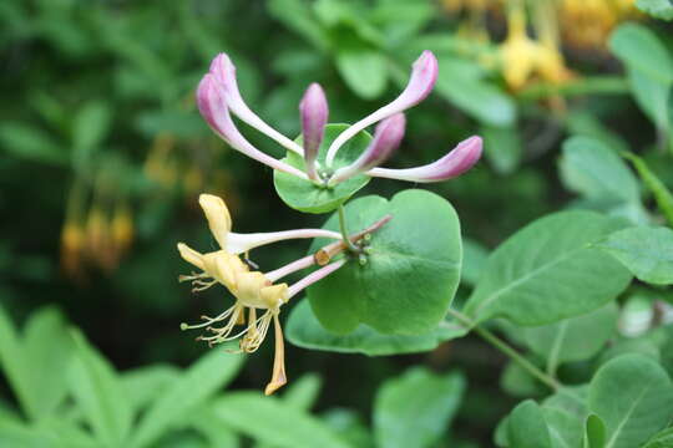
Comparing the honeysuckle flower located at column 314, row 126 and the blurred green leaf located at column 547, row 270, the more distant object is the blurred green leaf.
Measured from the camera, the green leaf located at column 362, row 336 is 12.7in away.
In reality, the blurred green leaf located at column 547, row 270 is 1.1in wide.
Out of the flower cluster located at column 318, row 173 and the long floral tube located at column 399, row 103, the one that is bigger in person is the flower cluster.
The longest visible dimension of the drooping yellow bloom located at column 241, row 289 is 1.9in.
